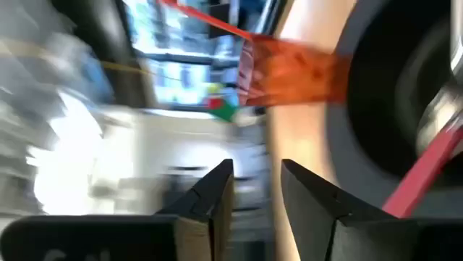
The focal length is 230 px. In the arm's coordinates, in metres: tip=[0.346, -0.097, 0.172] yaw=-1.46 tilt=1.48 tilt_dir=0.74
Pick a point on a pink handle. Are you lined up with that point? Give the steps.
Pink handle: pixel (427, 174)
Spot straight below the gripper: right of the picture
Gap right in the picture ≈ -0.025 m
Gap up in the picture ≈ 0.019 m
Picture right, in the arm's axes = (cos(yaw), sin(yaw)) = (cos(-1.46), sin(-1.46)) = (0.111, -0.994)
Picture up, in the arm's axes = (-sin(yaw), cos(yaw)) = (0.994, 0.111)
Move = gap right · picture right + gap up · picture up = -0.025 · (0.111, -0.994) + 0.019 · (0.994, 0.111) = (0.016, 0.027) m
Goal = tip + move = (0.346, -0.097) + (0.016, 0.027) = (0.362, -0.070) m
Distance to move = √(0.016² + 0.027²) = 0.031 m
Lined up (within 0.02 m)? 0.031 ≥ 0.02, so no
